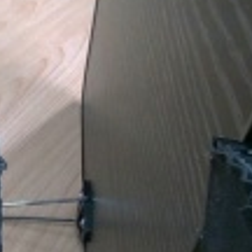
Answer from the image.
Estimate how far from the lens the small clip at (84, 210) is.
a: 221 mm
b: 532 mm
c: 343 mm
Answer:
c
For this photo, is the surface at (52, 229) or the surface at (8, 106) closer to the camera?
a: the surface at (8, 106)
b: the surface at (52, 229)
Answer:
b
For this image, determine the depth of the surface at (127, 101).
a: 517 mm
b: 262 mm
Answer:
b
